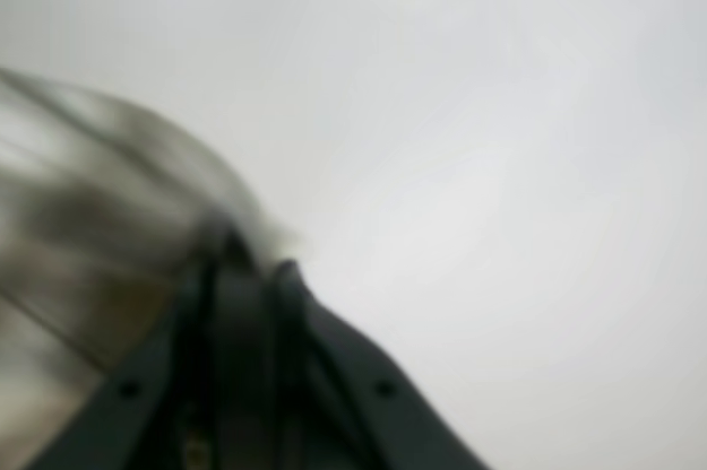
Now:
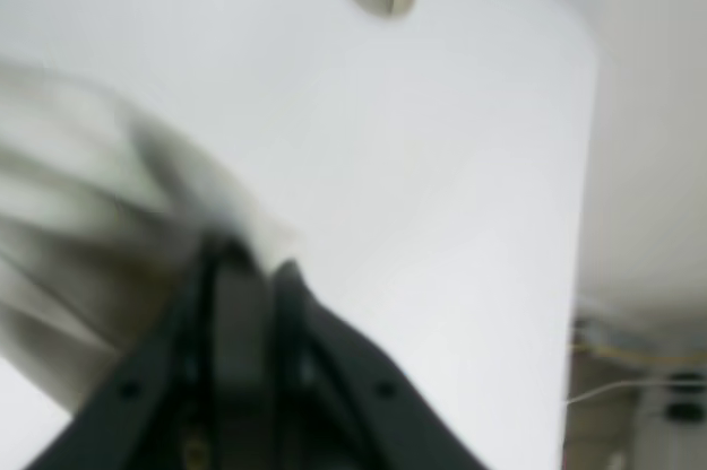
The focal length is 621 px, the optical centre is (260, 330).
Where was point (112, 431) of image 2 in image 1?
on the gripper
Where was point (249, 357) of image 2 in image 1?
on the gripper
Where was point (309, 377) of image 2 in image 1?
on the gripper
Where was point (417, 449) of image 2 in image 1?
on the gripper
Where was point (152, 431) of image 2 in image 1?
on the gripper
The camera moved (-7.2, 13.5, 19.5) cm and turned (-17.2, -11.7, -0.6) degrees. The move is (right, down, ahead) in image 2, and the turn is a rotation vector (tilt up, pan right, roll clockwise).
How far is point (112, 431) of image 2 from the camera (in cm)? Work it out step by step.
Match in image 1: it moves with the camera, so can't triangulate
Depth ≈ 7.8 cm
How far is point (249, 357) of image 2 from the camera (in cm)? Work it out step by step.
Match in image 1: it moves with the camera, so can't triangulate
Depth ≈ 9.3 cm
